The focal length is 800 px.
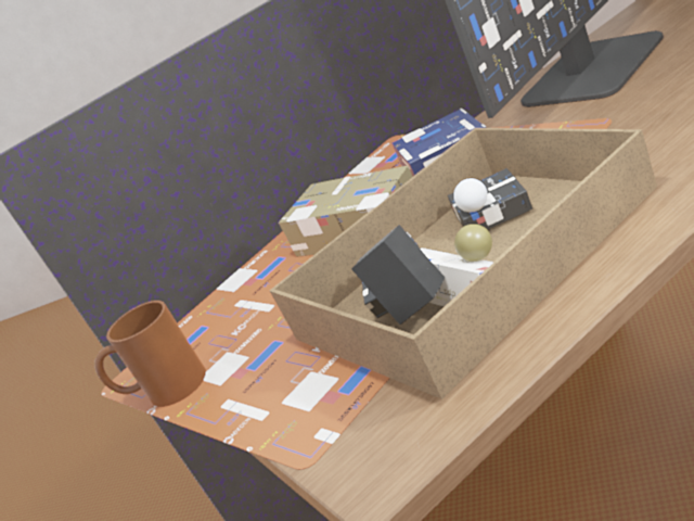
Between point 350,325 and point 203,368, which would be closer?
point 350,325

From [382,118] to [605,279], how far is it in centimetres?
89.3

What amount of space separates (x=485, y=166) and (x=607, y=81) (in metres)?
0.267

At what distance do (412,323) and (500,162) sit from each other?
32.1 cm

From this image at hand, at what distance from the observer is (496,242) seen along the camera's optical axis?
0.961 metres

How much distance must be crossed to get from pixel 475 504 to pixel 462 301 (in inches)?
47.81

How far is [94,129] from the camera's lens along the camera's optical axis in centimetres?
132.5

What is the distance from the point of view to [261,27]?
1.454 metres

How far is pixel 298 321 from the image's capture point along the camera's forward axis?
0.927 m

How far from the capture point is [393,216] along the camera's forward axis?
3.368 feet

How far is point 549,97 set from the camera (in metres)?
1.257

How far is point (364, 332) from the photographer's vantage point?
0.804 meters

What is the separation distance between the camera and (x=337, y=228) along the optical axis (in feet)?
3.608

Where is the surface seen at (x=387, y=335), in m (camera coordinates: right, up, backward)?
(0.039, -0.073, -0.768)

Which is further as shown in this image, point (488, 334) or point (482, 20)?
point (482, 20)

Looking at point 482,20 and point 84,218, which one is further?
point 84,218

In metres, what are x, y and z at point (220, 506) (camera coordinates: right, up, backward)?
(-0.251, -0.488, -1.586)

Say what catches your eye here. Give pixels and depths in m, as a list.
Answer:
- mug (153, 355): 0.931 m
- monitor (532, 39): 1.163 m
- ball (473, 243): 0.829 m
